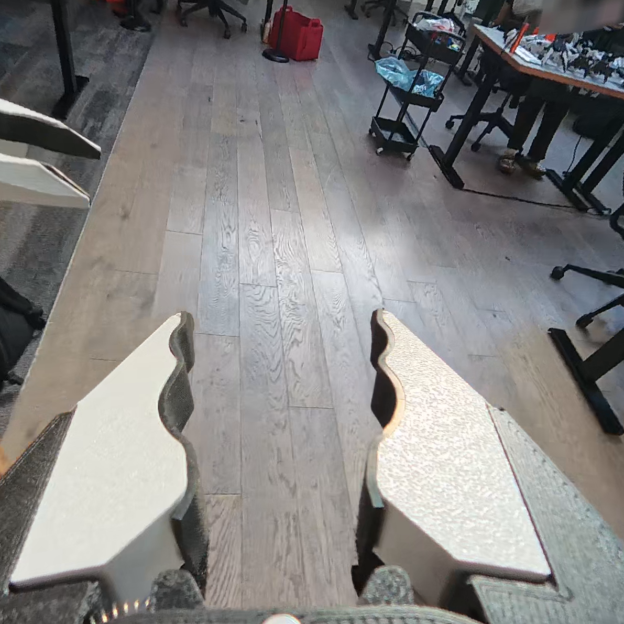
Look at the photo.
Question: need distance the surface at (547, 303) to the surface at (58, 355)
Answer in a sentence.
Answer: The distance separating the surface at (547, 303) and the surface at (58, 355) is roughly 2.28 m.

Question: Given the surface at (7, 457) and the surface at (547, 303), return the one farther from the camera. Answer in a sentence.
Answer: Measured from the camera, the farther of the surface at (7, 457) and the surface at (547, 303) is the surface at (547, 303).

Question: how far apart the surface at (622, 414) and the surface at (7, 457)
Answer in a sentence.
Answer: Measured in 3D, the distance from the surface at (622, 414) to the surface at (7, 457) is 2.25 m.

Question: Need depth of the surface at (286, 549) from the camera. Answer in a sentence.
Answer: In camera coordinates, the surface at (286, 549) has a depth of 1.09 m.

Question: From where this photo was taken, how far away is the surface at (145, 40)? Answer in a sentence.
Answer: The surface at (145, 40) has a depth from the camera of 3.51 m.

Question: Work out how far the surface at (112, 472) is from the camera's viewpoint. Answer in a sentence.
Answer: Looking through the camera, the surface at (112, 472) is about 0.07 m away.

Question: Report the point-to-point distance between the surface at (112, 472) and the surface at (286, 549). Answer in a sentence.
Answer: The Euclidean distance from the surface at (112, 472) to the surface at (286, 549) measures 1.19 m.

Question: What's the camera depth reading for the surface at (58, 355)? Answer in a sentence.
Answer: From where the picture was taken, the surface at (58, 355) is about 1.32 m away.

